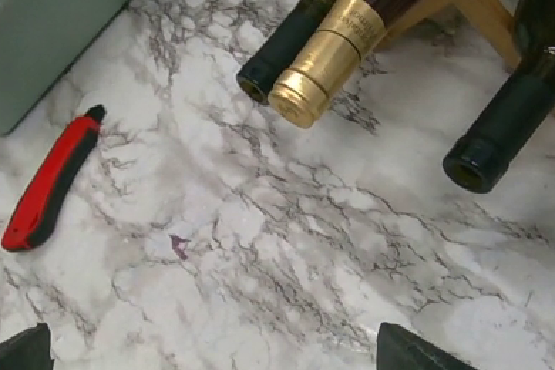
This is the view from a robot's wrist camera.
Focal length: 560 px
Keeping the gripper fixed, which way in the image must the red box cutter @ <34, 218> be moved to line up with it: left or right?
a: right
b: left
a
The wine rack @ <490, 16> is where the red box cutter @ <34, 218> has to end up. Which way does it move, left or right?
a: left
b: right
b
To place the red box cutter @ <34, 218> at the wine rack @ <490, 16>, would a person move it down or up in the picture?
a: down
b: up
b
